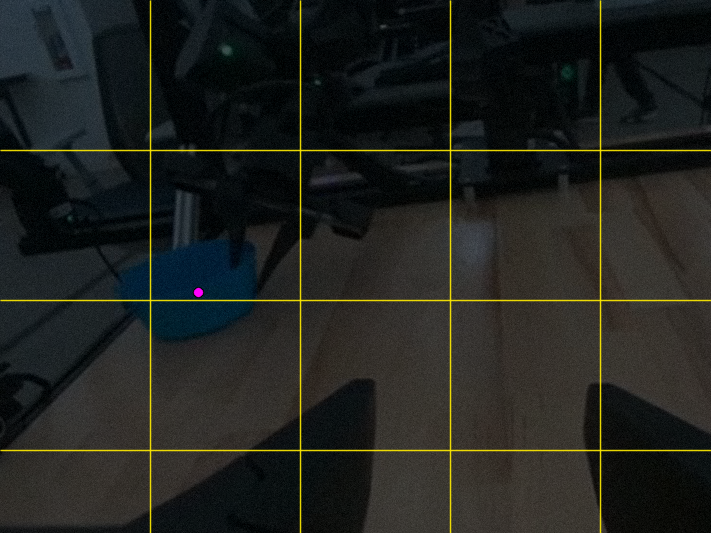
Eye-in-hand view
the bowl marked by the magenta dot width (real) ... 0.106 meters
